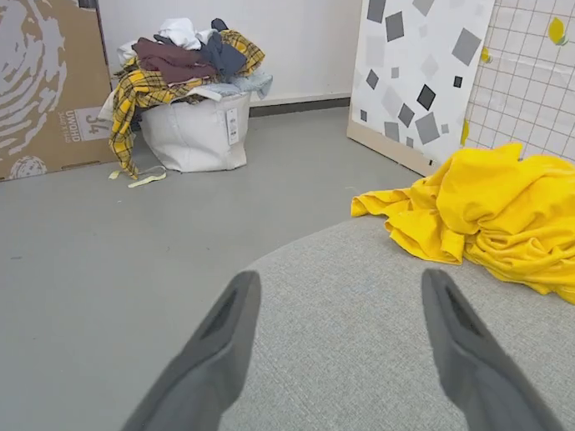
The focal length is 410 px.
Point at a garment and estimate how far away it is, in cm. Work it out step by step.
Pixel: (176, 62)
Endpoints: (138, 55), (212, 76)
Size in the image = √((212 − 138)² + (76 − 55)²) = 77 px
Physical size ≈ 20.8 cm
Depth = focal length × physical size ÷ size in the image = 410 × 20.8 ÷ 77 = 110.8 cm
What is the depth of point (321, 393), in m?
0.27
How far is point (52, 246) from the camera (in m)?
0.97
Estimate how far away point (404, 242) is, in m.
0.38
